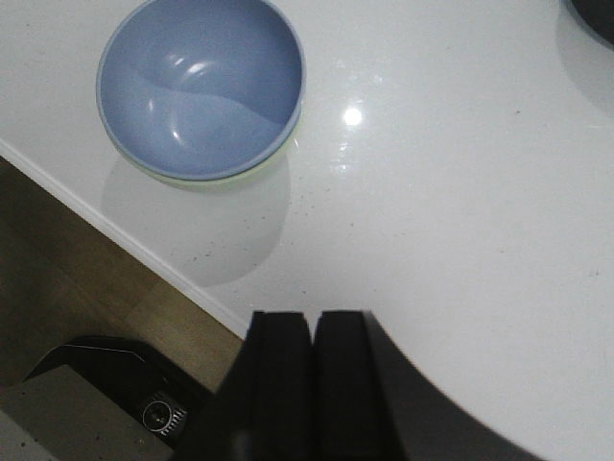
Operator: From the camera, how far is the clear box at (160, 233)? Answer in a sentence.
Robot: I can't spot any clear box.
Operator: At which pixel can you see a blue bowl, and how far away, in centimeters?
Robot: (200, 84), 35.6 centimetres
